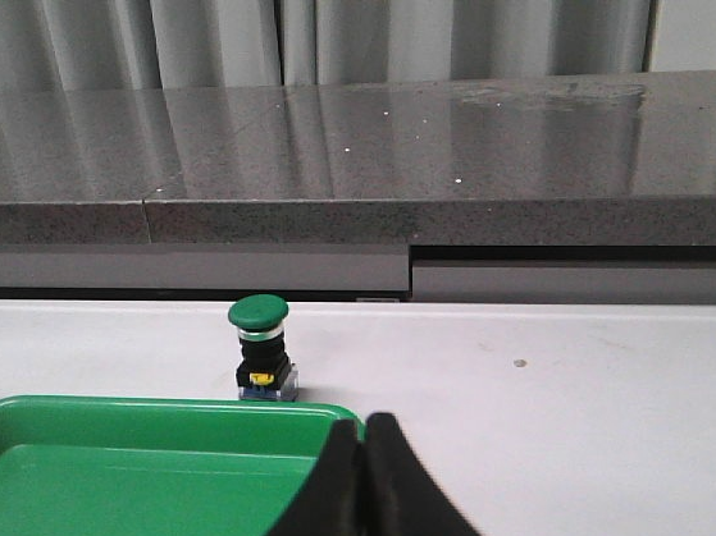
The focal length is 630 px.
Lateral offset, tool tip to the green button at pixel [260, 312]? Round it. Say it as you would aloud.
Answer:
Seven centimetres to the left
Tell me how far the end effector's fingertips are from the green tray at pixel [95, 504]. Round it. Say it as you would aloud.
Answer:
Thirty centimetres
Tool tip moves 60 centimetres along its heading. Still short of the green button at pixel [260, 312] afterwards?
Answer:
Nope
